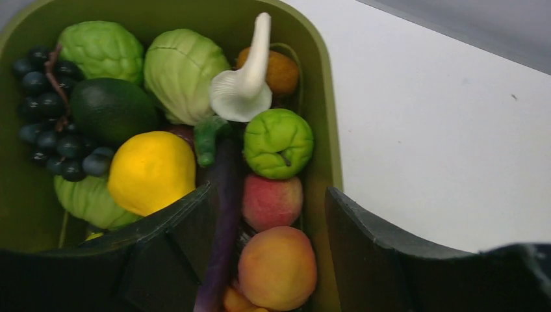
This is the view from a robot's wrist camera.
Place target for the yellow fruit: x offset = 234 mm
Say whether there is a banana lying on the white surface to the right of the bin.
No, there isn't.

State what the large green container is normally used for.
Holding or storing things

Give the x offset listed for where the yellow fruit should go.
The x offset for the yellow fruit is 234 mm.

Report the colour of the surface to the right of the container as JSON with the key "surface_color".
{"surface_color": "white"}

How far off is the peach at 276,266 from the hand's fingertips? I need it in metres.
I estimate 0.110 m.

